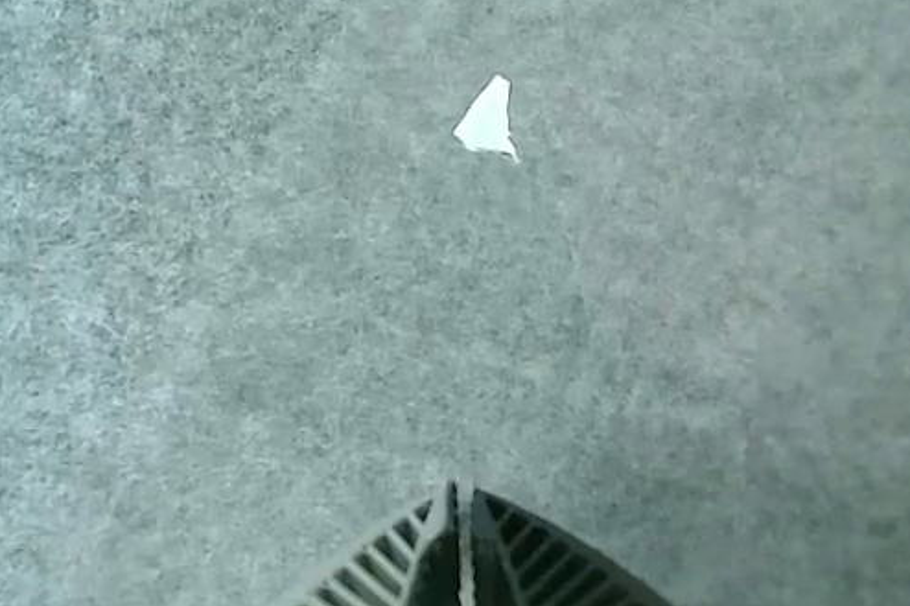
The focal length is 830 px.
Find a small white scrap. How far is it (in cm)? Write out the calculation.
Pixel: (481, 129)
Edges: (458, 123), (507, 117)
Apparent size = √((507 - 458)² + (123 - 117)²) = 49 px
Real size ≈ 1.2 cm
Depth = focal length · real size / apparent size = 830 · 1.2 / 49 = 20.3 cm
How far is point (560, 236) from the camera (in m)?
0.187
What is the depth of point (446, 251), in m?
0.188
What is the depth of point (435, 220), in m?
0.190
